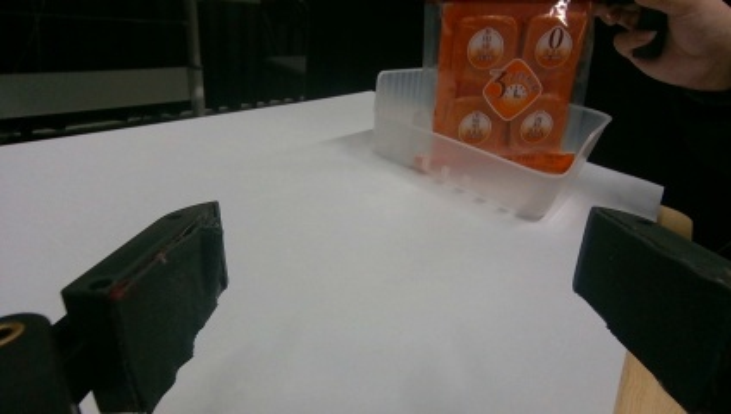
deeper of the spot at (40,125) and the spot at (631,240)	spot at (40,125)
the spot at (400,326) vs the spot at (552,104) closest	spot at (400,326)
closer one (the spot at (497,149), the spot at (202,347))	spot at (202,347)
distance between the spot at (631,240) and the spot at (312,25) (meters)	1.664
